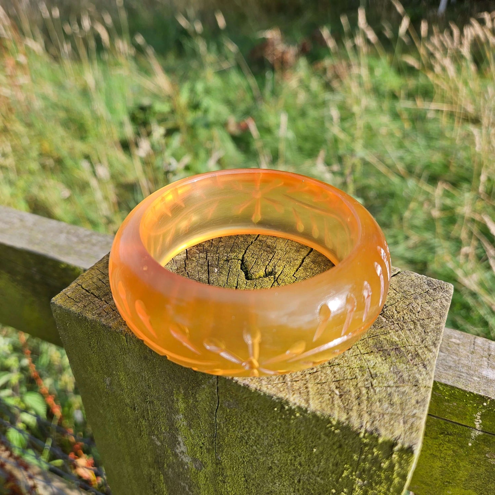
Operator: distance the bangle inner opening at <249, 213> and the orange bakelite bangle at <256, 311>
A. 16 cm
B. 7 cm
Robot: B.
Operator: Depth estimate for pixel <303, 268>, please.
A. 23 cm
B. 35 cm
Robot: A.
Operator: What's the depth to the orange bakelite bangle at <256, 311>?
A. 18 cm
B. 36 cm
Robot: A.
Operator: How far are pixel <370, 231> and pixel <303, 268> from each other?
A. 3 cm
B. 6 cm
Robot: A.
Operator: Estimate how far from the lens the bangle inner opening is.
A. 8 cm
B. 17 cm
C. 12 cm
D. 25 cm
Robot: D.
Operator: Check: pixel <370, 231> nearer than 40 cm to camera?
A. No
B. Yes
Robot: B.
